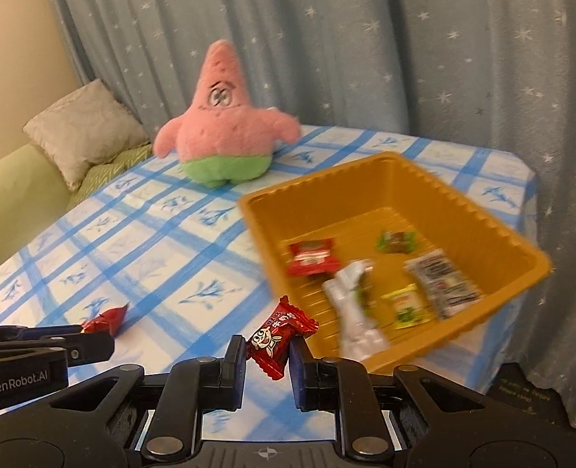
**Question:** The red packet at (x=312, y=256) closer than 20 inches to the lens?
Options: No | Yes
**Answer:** Yes

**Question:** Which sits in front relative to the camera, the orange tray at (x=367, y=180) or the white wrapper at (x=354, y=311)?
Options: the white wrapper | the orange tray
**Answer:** the white wrapper

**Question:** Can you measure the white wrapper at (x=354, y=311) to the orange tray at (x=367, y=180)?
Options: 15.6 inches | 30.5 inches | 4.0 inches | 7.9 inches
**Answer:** 7.9 inches

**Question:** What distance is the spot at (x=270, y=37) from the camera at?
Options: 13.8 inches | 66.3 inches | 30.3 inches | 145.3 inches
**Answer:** 30.3 inches

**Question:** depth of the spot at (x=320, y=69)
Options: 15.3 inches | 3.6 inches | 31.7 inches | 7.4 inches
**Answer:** 31.7 inches

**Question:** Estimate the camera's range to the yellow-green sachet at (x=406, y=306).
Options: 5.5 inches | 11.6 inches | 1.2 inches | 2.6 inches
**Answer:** 11.6 inches

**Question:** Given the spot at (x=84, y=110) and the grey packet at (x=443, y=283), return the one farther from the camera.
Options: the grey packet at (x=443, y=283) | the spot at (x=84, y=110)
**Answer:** the spot at (x=84, y=110)

